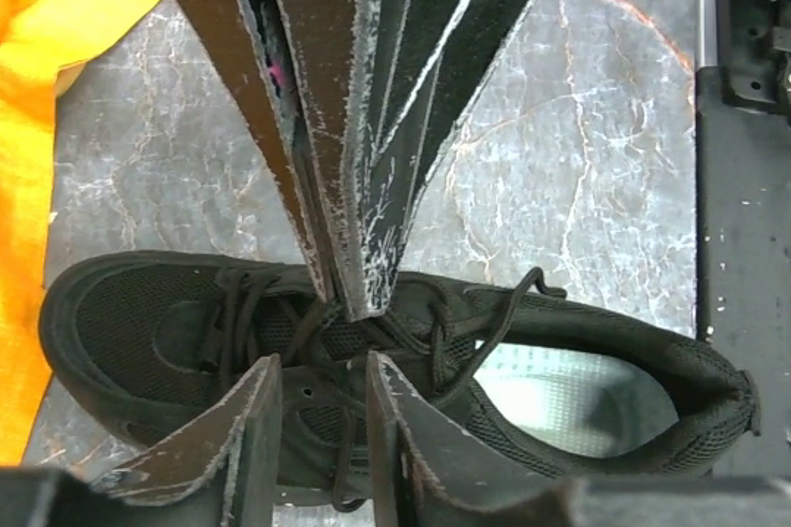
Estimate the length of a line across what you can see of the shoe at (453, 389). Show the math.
Real span ≈ 25.1 cm
Edges: (55, 371), (756, 404)
Span in the image = sqrt((756 - 55)^2 + (404 - 371)^2) = 702 px
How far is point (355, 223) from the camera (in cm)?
10.8
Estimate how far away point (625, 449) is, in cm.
22.7
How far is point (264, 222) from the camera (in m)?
0.313
